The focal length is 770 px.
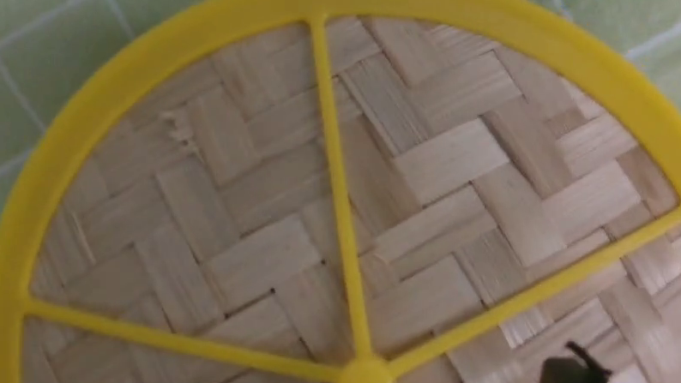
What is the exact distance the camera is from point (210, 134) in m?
0.212

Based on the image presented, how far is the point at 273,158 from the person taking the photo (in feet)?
0.684

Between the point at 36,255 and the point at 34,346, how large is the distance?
0.080 feet

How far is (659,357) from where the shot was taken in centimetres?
20.0

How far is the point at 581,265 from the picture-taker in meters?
0.201

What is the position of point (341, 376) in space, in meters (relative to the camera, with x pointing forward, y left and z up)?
(0.197, 0.000, -0.048)

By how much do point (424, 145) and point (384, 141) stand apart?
0.011 meters

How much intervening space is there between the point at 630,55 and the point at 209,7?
6.31 inches

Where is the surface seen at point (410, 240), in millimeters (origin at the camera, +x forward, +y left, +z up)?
(203, -18, -13)

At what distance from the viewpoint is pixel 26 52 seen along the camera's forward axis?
30.2 centimetres

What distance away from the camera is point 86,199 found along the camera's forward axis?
8.38 inches

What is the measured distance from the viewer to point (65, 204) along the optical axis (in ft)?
0.699

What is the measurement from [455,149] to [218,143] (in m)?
0.064

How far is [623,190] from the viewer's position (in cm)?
20.6

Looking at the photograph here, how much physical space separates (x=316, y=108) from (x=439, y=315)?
6.4cm

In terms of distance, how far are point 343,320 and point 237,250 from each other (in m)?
0.034

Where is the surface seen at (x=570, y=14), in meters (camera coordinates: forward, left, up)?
(0.289, -0.086, 0.066)

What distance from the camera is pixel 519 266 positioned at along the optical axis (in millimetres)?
201
